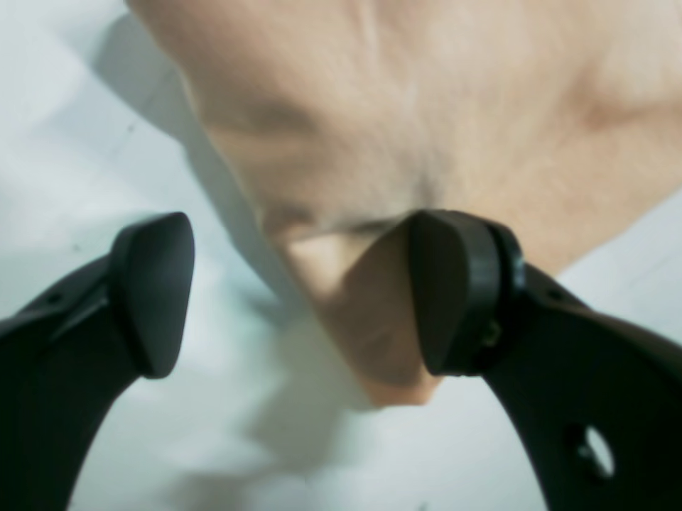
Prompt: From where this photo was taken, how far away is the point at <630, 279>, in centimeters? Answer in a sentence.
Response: The camera depth at the point at <630, 279> is 14.5 cm.

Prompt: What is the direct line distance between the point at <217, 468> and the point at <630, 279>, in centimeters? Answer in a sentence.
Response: Going straight from the point at <217, 468> to the point at <630, 279> covers 15.9 cm.

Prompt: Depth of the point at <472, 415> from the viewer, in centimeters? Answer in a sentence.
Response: The picture puts the point at <472, 415> at a depth of 13.6 cm.

